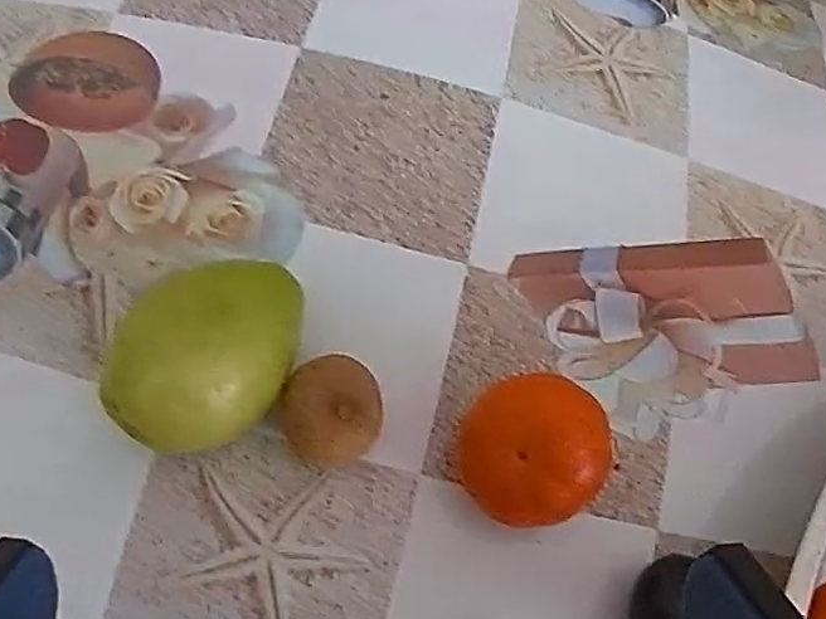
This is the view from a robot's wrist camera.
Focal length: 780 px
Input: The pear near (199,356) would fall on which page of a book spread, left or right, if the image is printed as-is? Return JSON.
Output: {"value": "left"}
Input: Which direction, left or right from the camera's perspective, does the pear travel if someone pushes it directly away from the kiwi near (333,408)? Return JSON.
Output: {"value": "left"}
